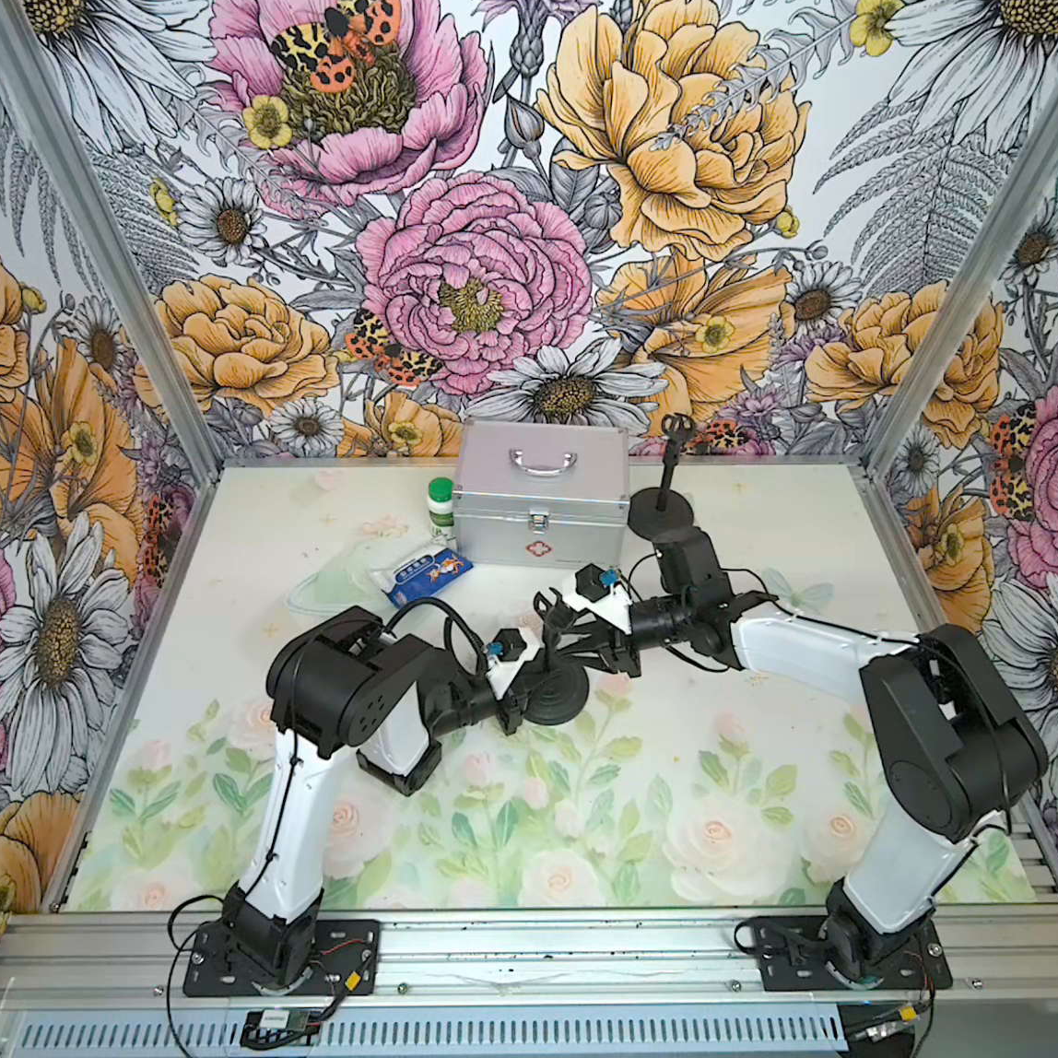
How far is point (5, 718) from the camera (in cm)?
77.7
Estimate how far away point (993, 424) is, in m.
0.979
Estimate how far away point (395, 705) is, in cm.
62.8
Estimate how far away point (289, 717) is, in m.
0.583
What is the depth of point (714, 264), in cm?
99.1
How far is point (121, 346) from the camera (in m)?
1.007
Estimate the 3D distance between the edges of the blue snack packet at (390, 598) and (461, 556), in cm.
12.1
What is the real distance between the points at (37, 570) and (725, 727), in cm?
87.6
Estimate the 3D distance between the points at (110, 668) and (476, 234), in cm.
78.8
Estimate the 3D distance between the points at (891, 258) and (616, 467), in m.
0.485
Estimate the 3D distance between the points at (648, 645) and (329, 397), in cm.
69.3
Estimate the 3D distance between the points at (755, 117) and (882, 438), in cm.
61.4
